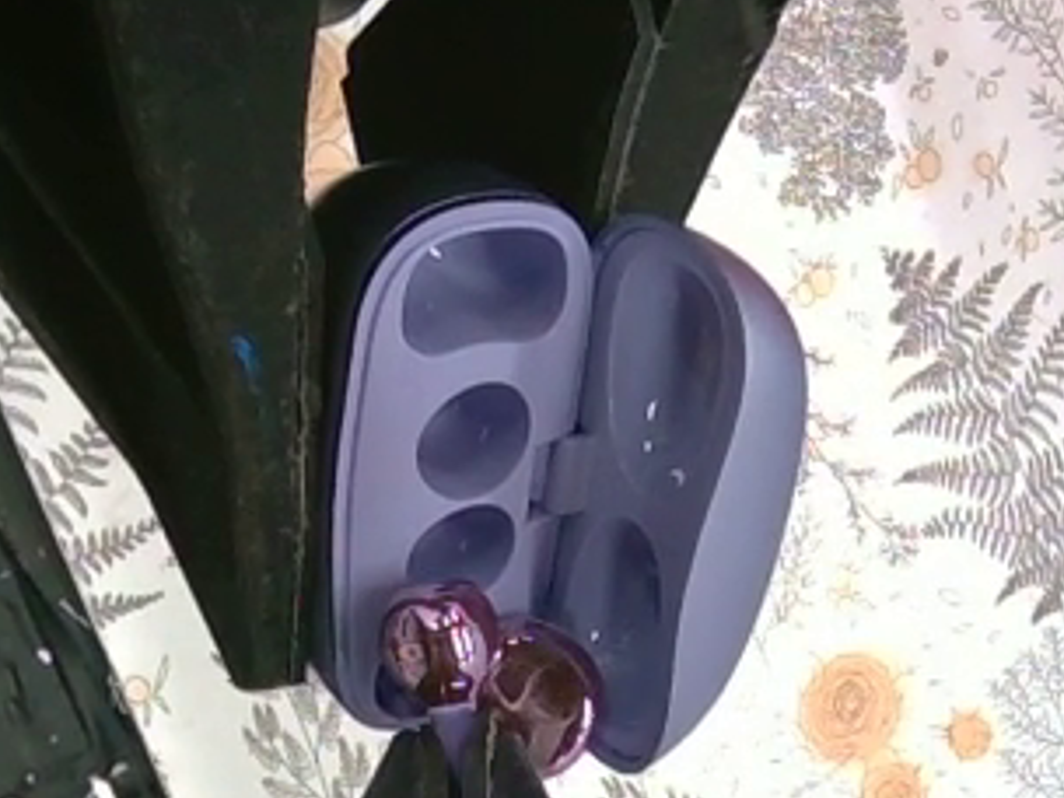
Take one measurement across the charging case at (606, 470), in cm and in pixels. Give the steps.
Actual size: about 4.6 cm
Edges: (335, 469), (797, 472)
Size in pixels = sqrt((797 - 335)^2 + (472 - 469)^2) = 462 px
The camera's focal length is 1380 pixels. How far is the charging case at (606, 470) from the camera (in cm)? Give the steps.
Distance = focal length * actual size / size in pixels = 1380 * 4.6 / 462 = 13.7 cm
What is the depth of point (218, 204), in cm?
11.5
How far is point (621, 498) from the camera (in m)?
0.144
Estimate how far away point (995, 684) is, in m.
0.525
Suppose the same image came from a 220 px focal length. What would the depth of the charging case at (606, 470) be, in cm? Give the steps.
Distance = focal length * actual size / size in pixels = 220 * 4.6 / 462 = 2.2 cm
